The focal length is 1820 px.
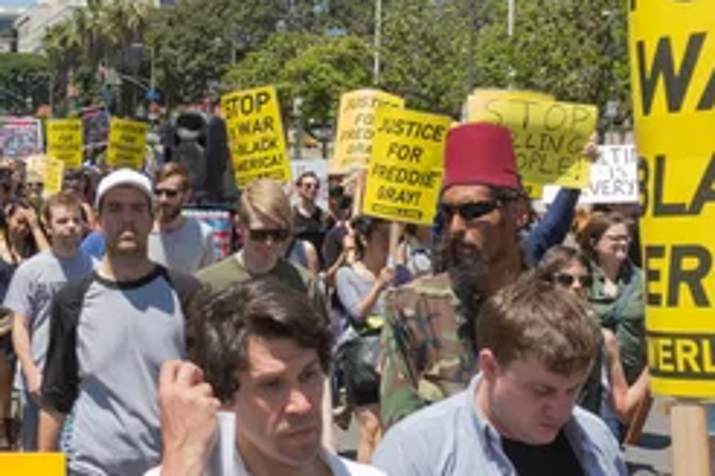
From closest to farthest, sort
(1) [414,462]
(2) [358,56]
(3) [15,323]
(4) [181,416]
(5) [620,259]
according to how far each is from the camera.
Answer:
(4) [181,416] → (1) [414,462] → (3) [15,323] → (5) [620,259] → (2) [358,56]

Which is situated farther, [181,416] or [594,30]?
[594,30]

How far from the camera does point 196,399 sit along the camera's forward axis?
3.29m

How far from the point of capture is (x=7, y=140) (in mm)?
34853

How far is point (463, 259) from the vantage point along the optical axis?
5.73 metres

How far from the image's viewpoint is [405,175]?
1061 centimetres

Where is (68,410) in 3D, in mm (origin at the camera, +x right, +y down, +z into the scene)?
(-1016, 610, 6377)

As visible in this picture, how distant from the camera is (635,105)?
121 inches

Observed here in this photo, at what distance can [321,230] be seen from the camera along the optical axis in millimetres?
16440

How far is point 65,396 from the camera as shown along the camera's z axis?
6.36m

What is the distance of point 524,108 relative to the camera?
1150cm

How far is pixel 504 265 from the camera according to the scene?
5709mm

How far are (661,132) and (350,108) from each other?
12542mm

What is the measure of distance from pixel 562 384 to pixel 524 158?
7386 millimetres

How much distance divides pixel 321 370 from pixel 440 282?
1.96 m

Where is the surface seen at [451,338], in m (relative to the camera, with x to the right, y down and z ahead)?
(0.28, 0.30, 5.51)

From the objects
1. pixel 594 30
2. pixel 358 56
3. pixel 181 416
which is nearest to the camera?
pixel 181 416

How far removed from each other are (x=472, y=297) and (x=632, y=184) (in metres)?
12.6

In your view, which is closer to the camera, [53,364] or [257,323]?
[257,323]

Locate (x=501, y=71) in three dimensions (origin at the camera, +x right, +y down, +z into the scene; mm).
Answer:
(3852, -4505, 49476)

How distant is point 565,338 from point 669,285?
97 centimetres

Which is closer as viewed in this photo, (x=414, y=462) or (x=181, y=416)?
(x=181, y=416)

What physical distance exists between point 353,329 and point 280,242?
2437 mm
